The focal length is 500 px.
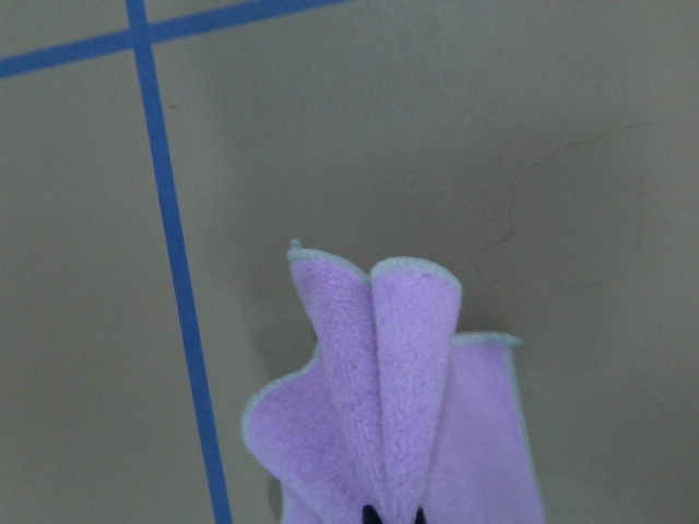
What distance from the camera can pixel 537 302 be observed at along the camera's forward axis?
251mm

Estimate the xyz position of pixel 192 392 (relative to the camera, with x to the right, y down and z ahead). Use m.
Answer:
(-0.086, 0.072, 0.276)

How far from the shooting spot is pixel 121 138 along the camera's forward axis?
0.27 metres

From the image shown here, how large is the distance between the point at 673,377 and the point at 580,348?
1.81 inches

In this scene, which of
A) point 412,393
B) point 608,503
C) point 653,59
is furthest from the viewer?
point 608,503

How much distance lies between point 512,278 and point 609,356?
0.06m

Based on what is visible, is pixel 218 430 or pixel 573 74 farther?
pixel 218 430

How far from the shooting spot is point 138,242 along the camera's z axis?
27.3 cm

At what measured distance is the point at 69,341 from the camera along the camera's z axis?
283 mm

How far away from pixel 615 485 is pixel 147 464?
0.25 meters

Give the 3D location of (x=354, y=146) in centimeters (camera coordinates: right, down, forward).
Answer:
(0.2, -5.7, 25.5)

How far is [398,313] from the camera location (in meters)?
0.17

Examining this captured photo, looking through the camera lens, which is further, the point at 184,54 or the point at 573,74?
the point at 184,54

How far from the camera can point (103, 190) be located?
27.3 centimetres

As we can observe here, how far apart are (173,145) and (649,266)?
0.25 metres

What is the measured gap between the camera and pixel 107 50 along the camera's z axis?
0.27 metres

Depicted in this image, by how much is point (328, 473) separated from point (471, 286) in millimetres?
131

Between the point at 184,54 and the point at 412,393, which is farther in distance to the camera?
the point at 184,54

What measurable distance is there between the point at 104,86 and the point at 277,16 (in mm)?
100

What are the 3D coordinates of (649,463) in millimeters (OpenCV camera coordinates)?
(149, 101, 251)

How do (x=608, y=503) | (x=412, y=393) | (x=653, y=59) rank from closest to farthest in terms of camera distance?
1. (x=412, y=393)
2. (x=653, y=59)
3. (x=608, y=503)

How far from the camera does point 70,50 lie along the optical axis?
268 millimetres

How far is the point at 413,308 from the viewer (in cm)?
16.9
